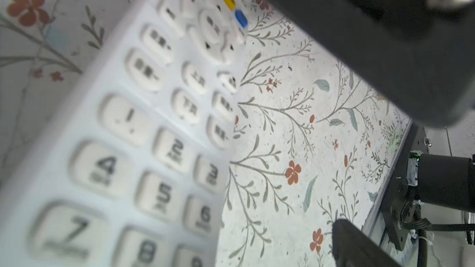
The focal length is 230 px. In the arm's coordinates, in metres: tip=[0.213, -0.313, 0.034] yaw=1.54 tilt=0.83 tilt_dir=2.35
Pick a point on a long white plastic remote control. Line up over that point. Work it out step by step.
Long white plastic remote control: pixel (97, 232)
Where the gripper would land: (184, 210)
Offset right in the picture ≈ -0.051 m
Offset up in the picture ≈ 0.020 m, ignoring height (the point only appears below the landing spot because of the viewpoint)
Picture right, in the arm's axes = (cos(yaw), sin(yaw)) = (cos(1.54), sin(1.54)) = (0.031, 1.000)
Picture up, in the arm's axes = (-sin(yaw), cos(yaw)) = (-1.000, 0.031)
Move = offset right · picture right + offset up · picture up = -0.051 · (0.031, 1.000) + 0.020 · (-1.000, 0.031) = (-0.022, -0.050) m
Goal = tip + move = (0.213, -0.313) + (-0.022, -0.050) = (0.191, -0.363) m
Distance to move = √((-0.022)² + (-0.050)²) = 0.055 m
Already lined up (within 0.02 m)? 0.055 ≥ 0.02, so no
